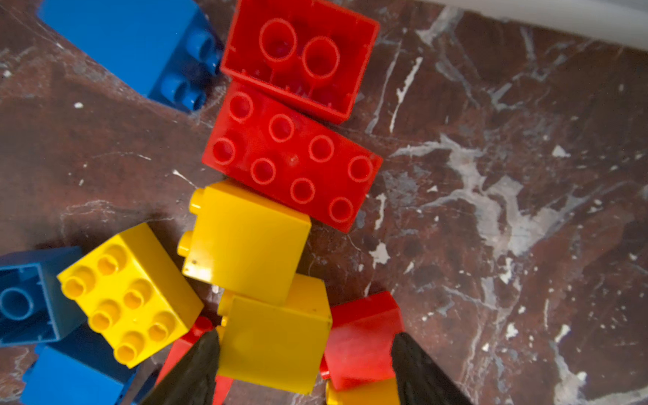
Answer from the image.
Query: Say how far the yellow lego @ column 276, row 346 is from the spot at column 385, row 173. (Unit: centimeters) No need to be exact. Format: JSON
Result: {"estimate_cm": 8}
Query: Please tell me whether the spot at column 20, row 349 or the yellow lego @ column 276, row 346 is farther from the camera. Format: JSON
Result: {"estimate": "spot at column 20, row 349"}
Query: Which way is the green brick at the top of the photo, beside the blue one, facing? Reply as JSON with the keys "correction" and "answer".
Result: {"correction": "The brick at the top beside the blue one is red, not green.", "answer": "Its hollow underside faces the camera."}
Query: Could you tell me how far apart the red eight-stud lego @ column 294, row 157 and the blue lego @ column 130, row 34 really are (centimeters)? No need to be exact. Format: JSON
Result: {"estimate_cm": 6}
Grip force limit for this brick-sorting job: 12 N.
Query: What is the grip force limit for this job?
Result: The grip force limit is 12 N.
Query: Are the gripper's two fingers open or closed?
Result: The two fingers are open, with a gap between them.
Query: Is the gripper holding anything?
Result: The gripper's dark fingers are apart at the bottom of the view, and nothing is clearly held between them.
Query: How much deeper does the spot at column 283, row 351 sit in the image than the blue lego @ column 130, row 34 (centimeters)? No need to be exact. Format: JSON
Result: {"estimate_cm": 2}
